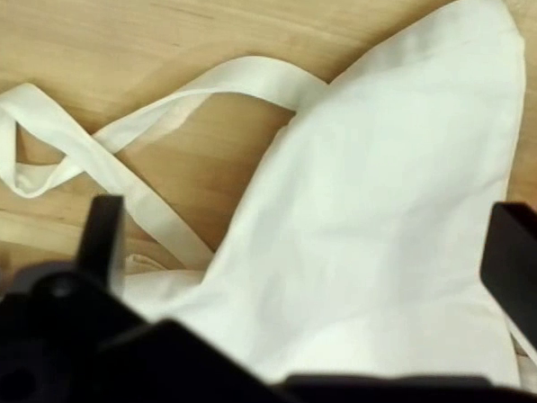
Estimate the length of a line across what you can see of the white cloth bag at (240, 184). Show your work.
Actual size ≈ 29.6 cm
Edge pixels: (5, 181), (505, 189)
Size in the image = √((505 - 5)² + (189 - 181)²) = 500 px
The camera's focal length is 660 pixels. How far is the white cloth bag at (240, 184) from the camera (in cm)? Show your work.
Distance = focal length · actual size / size in the image = 660 · 29.6 / 500 = 39.1 cm
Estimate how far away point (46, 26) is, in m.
0.37
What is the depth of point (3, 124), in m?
0.39
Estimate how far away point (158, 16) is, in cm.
36.2
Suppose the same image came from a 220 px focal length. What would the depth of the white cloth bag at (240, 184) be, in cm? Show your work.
Distance = focal length · actual size / size in the image = 220 · 29.6 / 500 = 13.0 cm
